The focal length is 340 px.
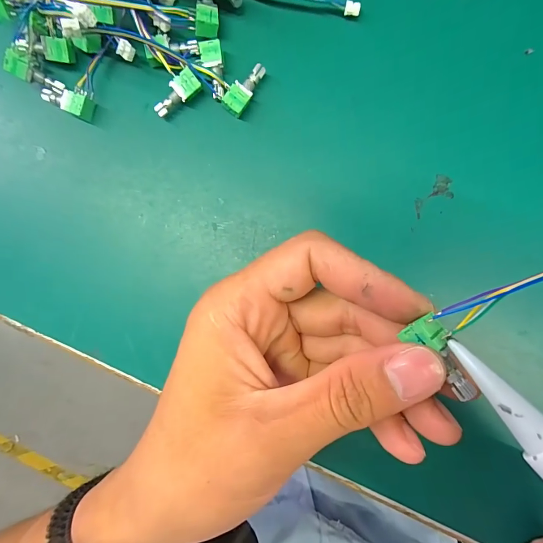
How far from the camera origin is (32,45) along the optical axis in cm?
18.2

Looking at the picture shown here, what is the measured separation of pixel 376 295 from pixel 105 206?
75.0 cm

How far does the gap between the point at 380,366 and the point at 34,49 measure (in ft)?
0.774

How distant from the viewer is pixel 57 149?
63.6cm

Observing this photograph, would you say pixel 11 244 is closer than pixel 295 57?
No

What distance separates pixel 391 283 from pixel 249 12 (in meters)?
0.170

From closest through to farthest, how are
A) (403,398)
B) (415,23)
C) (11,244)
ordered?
(403,398), (415,23), (11,244)

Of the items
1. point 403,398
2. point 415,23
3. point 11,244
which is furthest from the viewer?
point 11,244

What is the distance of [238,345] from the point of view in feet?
0.402

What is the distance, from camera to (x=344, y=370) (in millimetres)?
113

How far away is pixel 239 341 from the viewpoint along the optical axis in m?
0.123

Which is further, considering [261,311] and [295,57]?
[295,57]

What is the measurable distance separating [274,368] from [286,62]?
0.164 meters

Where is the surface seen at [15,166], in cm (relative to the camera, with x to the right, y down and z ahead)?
(-43.6, -17.9, 57.5)

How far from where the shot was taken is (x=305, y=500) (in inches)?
11.66

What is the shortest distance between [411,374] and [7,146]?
70.2 centimetres

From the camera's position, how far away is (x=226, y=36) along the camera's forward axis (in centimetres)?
18.9

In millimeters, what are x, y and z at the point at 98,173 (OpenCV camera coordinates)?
(-365, -208, 714)

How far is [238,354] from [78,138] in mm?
715

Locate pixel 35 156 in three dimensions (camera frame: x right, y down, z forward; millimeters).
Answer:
(-421, -206, 602)

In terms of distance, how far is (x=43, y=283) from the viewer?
639 mm

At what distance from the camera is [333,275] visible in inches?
4.83

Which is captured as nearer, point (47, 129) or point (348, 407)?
point (348, 407)
